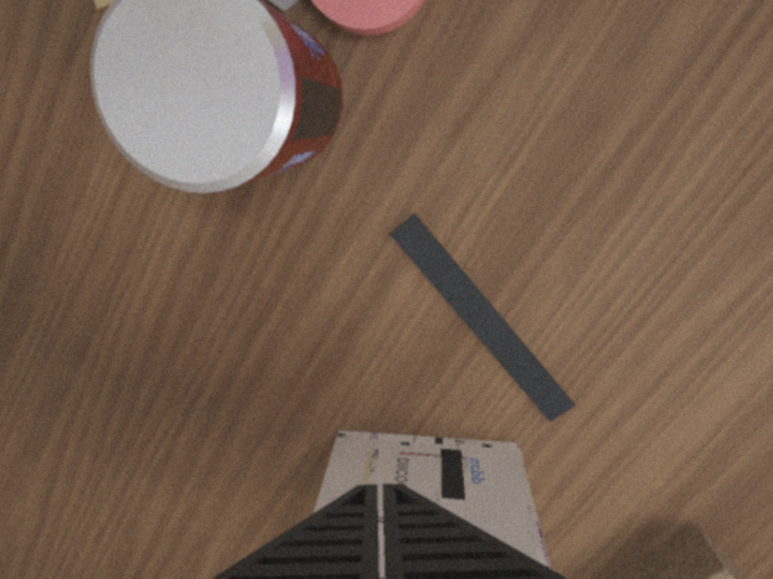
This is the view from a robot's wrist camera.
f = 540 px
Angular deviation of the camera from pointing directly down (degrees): 18
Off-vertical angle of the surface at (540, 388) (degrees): 90
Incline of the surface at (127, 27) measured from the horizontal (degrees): 0
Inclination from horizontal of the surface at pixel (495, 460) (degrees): 90
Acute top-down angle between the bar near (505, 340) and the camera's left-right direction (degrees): 49
